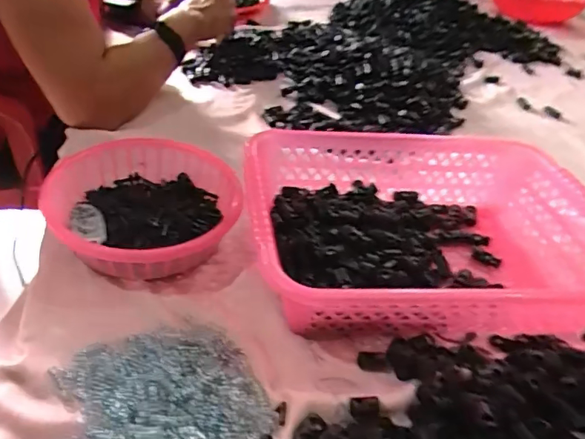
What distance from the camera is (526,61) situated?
3.153 ft

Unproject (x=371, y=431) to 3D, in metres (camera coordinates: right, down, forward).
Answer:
(0.048, 0.134, 0.312)

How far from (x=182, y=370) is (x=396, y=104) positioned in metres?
0.491

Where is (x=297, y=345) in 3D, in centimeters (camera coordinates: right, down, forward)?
(0.2, 9.6, 37.1)

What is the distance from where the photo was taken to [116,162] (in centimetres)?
47.9

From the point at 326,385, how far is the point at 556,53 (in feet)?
3.061

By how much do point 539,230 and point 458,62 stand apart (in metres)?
0.509

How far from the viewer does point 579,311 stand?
409mm

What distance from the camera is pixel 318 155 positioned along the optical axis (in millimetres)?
491

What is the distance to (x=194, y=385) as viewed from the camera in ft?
1.039

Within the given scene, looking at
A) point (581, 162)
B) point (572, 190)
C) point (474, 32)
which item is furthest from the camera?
point (474, 32)

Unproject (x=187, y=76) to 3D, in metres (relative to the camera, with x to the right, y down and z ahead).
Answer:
(-0.162, -0.220, 0.713)

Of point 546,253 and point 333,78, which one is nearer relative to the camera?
point 546,253

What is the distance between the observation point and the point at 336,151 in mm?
491

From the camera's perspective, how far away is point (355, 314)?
13.84 inches

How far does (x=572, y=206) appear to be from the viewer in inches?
18.54

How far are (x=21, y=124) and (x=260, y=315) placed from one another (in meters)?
0.470

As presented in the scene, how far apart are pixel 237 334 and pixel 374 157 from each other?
9.54 inches

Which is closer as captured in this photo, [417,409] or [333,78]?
[417,409]

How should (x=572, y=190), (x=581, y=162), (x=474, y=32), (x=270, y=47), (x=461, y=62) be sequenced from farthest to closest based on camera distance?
(x=474, y=32) → (x=461, y=62) → (x=270, y=47) → (x=581, y=162) → (x=572, y=190)

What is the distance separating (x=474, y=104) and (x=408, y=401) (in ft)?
1.842

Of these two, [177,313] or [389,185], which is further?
[389,185]

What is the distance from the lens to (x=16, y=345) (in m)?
0.330
